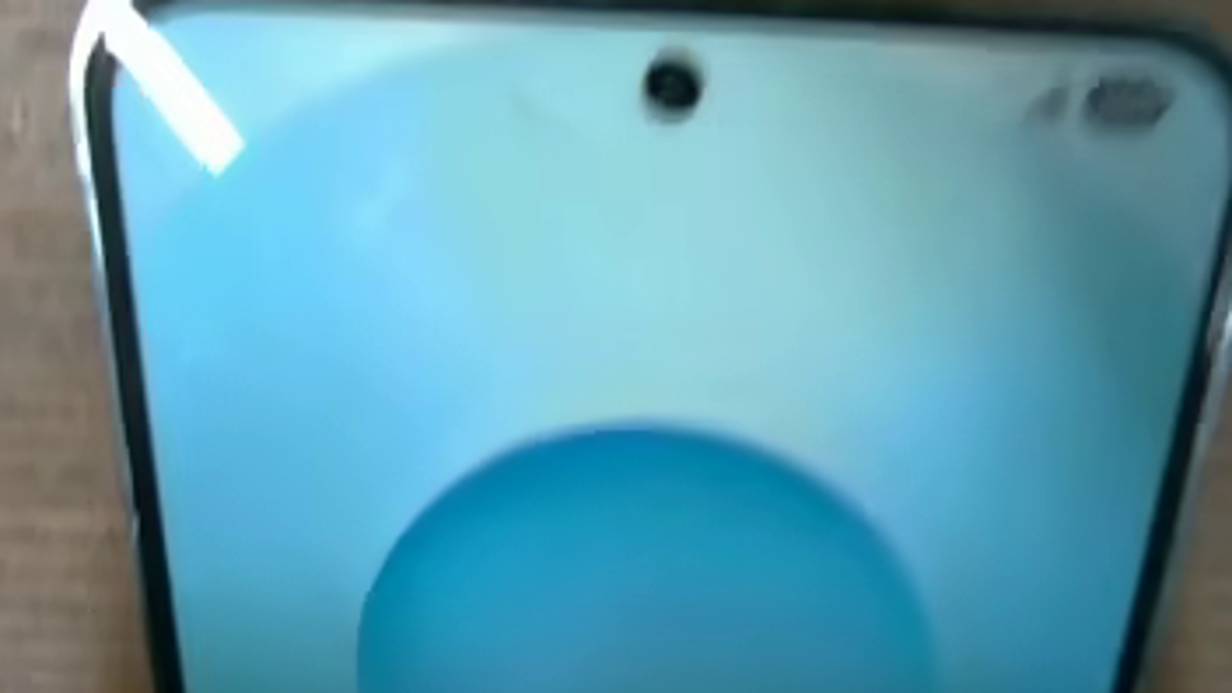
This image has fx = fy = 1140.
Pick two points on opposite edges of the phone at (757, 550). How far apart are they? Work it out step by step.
Real size: about 7.4 cm
Endpoints: (138, 537), (1163, 560)
Apparent size = sqrt((1163 - 138)^2 + (560 - 537)^2) = 1025 px
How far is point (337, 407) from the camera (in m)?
0.076
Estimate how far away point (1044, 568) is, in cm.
8.2
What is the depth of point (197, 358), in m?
0.075
